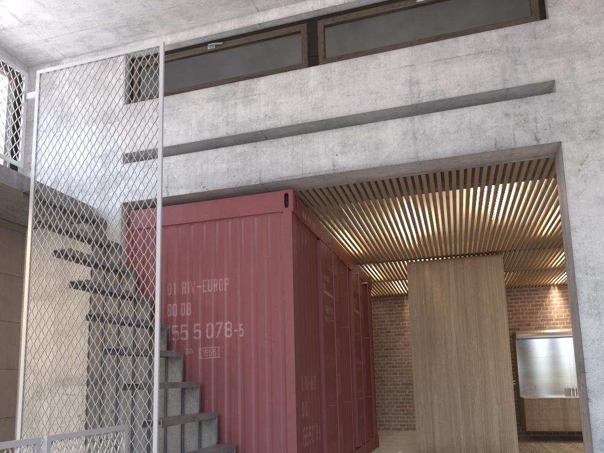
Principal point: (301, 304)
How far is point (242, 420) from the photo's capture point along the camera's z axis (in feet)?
16.3

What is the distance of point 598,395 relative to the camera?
4.02 m

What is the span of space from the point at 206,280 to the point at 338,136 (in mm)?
1934

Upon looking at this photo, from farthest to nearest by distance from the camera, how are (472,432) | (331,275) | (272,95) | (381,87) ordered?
1. (472,432)
2. (331,275)
3. (272,95)
4. (381,87)

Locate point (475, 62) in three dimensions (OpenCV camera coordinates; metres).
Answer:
(1.56, -2.18, 4.66)

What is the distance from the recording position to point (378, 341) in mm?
12459

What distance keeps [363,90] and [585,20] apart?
6.39 feet

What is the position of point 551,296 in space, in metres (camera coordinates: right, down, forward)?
(5.54, -0.17, 11.48)

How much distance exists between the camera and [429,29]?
494cm

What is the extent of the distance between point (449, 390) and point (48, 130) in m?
6.56

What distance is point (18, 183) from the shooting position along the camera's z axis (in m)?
4.71

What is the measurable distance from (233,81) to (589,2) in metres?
3.35

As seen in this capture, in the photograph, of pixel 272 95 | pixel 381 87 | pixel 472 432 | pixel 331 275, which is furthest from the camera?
pixel 472 432

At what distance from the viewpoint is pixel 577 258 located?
4196mm

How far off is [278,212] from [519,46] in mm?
2605

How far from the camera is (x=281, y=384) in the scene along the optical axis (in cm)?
492

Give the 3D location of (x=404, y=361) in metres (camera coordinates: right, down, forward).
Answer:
(2.43, 1.36, 12.21)

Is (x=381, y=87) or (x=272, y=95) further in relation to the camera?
(x=272, y=95)

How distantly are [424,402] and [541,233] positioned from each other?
120 inches

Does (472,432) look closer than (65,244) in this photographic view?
No

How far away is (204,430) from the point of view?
4.95 m

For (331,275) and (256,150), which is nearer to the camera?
(256,150)

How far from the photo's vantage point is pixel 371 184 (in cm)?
524
